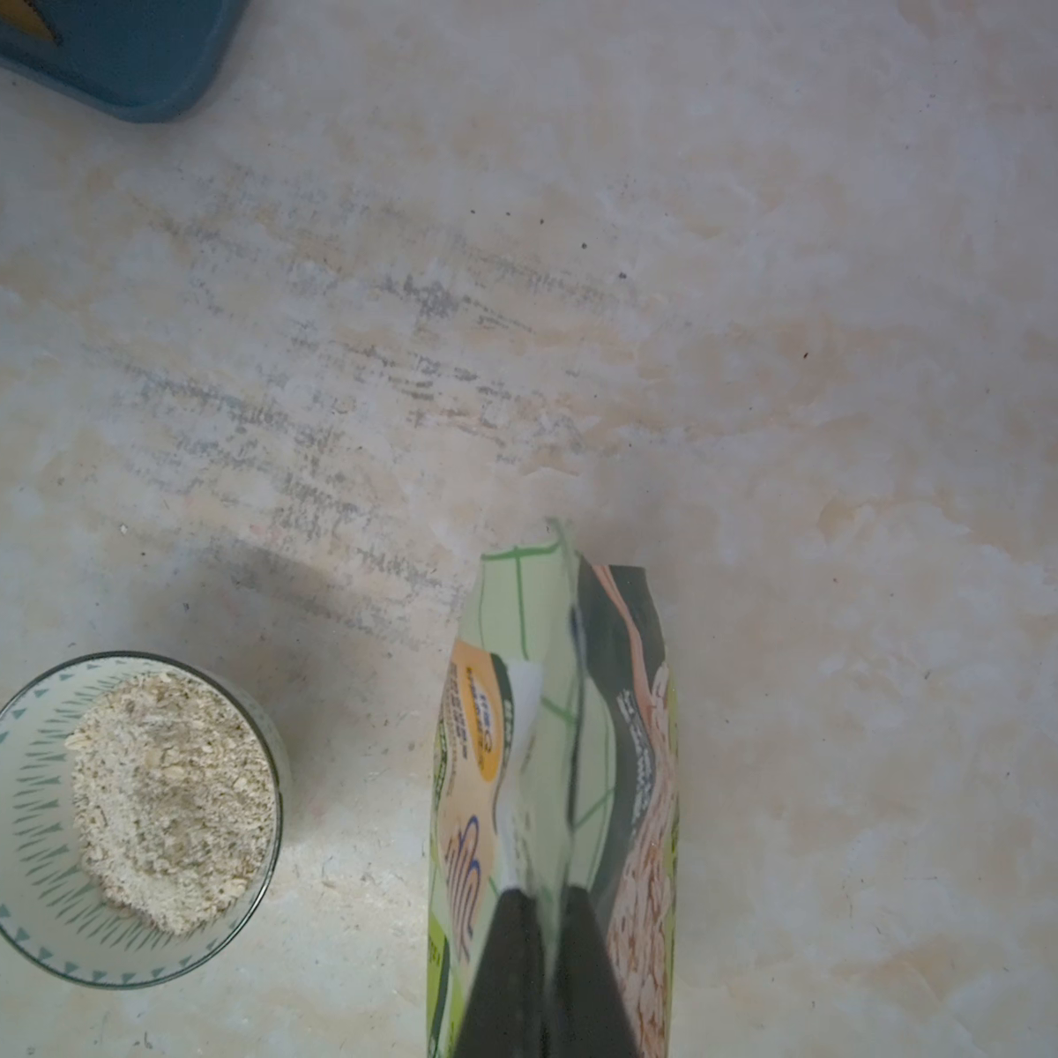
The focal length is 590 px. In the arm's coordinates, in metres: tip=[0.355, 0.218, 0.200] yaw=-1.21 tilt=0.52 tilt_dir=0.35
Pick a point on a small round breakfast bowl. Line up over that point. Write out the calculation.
Small round breakfast bowl: pixel (92, 942)
Going straight down, the gripper lands at: (558, 696)
Error right in the picture ≈ -0.177 m
Error up in the picture ≈ -0.079 m
Picture right, in the arm's axes = (cos(yaw), sin(yaw)) = (cos(-1.21), sin(-1.21)) = (0.353, -0.936)
Picture up, in the arm's axes = (-sin(yaw), cos(yaw)) = (0.936, 0.353)
Move = error right · picture right + error up · picture up = -0.177 · (0.353, -0.936) + (-0.079) · (0.936, 0.353) = (-0.136, 0.138) m
New position = tip + move = (0.355, 0.218) + (-0.136, 0.138) = (0.219, 0.356) m
Length of the move = √((-0.136)² + 0.138²) = 0.194 m
Lined up before moving (within 0.02 m)? 0.194 ≥ 0.02, so no
